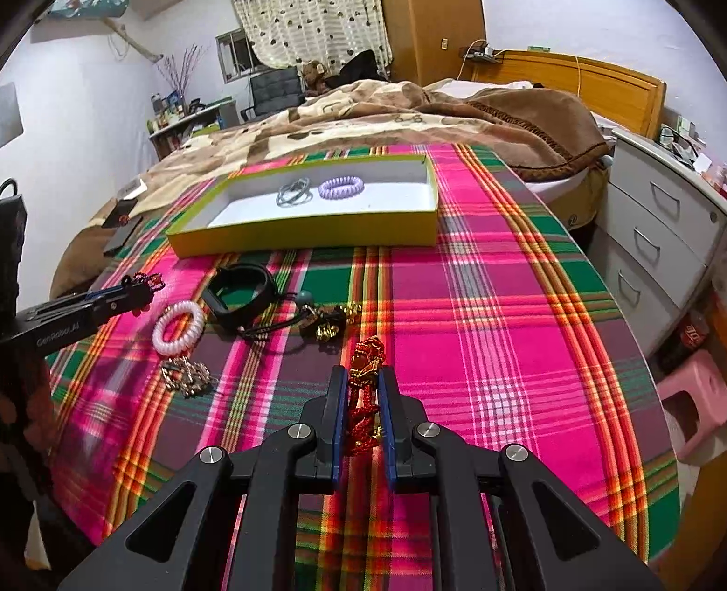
In terms of distance to the camera, between the spot at pixel 551,98 and the spot at pixel 393,443 the larger belongs to the spot at pixel 551,98.
The camera's distance to the spot at pixel 515,275 comes out to 0.196 m.
In camera coordinates, the spot at pixel 152,429 has a depth of 0.134 m.
The distance between the lens and the spot at pixel 372,202 is 0.296 m.
